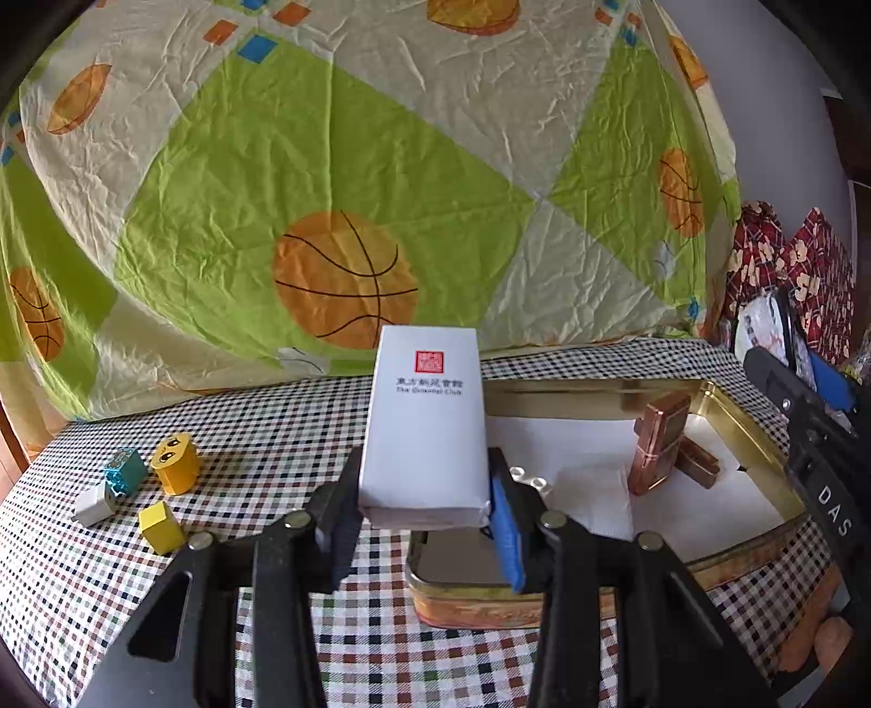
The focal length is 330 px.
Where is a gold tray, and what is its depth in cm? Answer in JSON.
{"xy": [488, 603], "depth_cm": 12.3}
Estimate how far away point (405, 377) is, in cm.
12.2
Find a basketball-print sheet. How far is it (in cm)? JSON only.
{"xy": [234, 188], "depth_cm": 27.0}
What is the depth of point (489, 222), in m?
0.351
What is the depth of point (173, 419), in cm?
34.9
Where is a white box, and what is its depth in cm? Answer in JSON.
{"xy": [424, 475], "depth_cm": 9.8}
